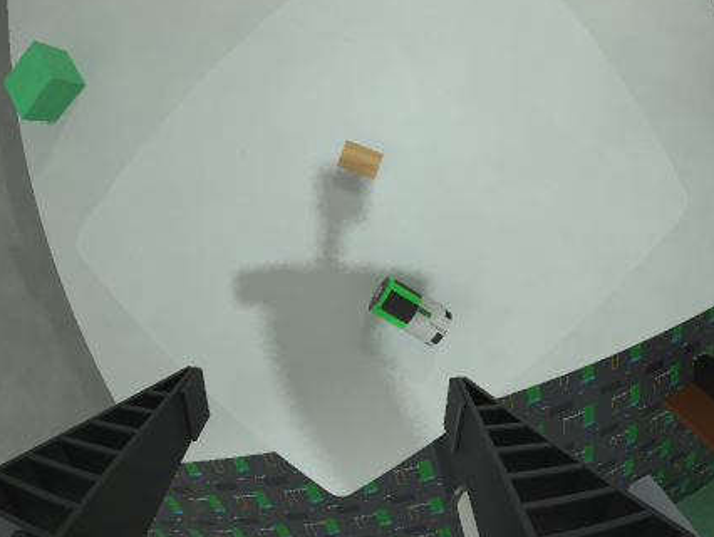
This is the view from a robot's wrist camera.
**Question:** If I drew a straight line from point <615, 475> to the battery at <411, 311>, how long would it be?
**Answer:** 2.000 m

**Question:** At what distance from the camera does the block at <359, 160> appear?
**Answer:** 0.305 m

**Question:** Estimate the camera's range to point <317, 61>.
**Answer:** 0.295 m

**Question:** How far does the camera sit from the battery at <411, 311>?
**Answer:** 0.314 m

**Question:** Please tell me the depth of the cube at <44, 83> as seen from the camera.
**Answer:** 0.248 m

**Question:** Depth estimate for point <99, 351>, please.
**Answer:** 0.366 m

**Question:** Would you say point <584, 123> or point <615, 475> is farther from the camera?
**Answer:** point <615, 475>

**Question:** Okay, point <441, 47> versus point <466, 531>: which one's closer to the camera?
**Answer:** point <441, 47>

